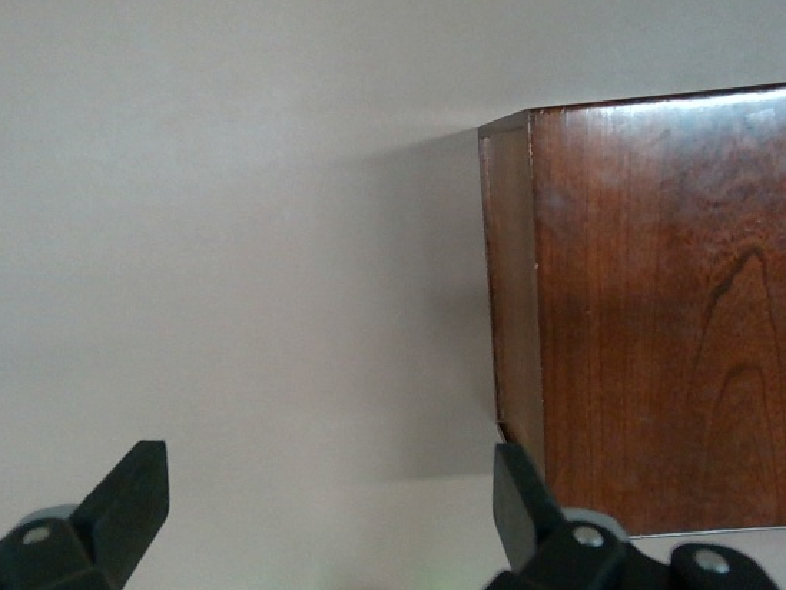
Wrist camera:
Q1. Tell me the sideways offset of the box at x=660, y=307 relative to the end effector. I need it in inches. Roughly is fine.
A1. 9 in right

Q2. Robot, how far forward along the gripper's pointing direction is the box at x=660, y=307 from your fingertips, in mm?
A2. 248 mm

